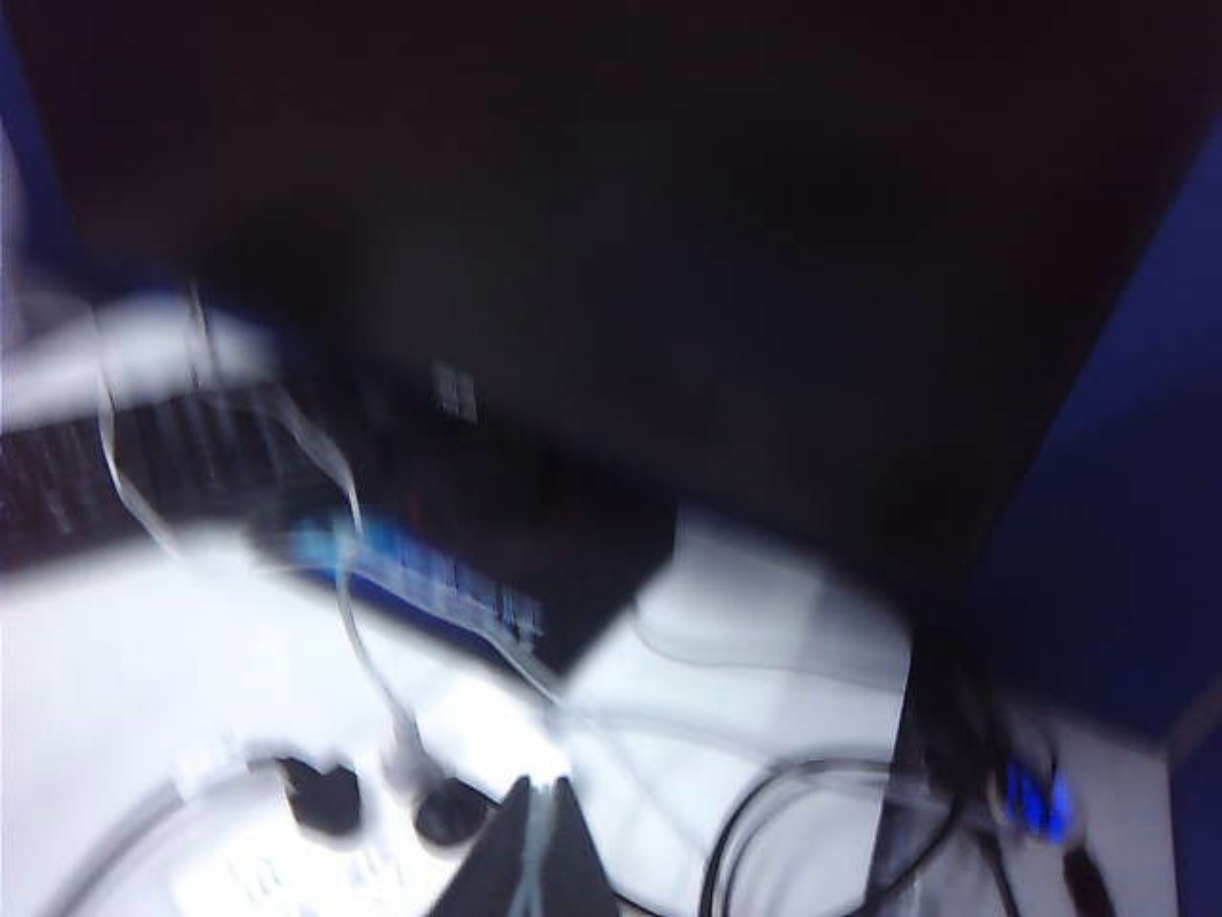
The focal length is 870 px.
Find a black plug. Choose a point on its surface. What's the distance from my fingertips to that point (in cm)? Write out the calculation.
Where the fingertips would meet: at (540, 794), depth ≈ 9.6 cm
Black plug: at (325, 801), depth ≈ 42.6 cm
Ahead = object depth - fingertip depth = 42.6 - 9.6 = 33.0 cm
Right of the fingertips ≈ -13.6 cm
Down from the fingertips ≈ 13.1 cm
Total distance = √(ahead² + right² + down²) = √(33.0² + (-13.6)² + 13.1²) = 38.0 cm
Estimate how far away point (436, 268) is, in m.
0.482
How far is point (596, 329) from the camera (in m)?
0.461
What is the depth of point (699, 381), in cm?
45.3
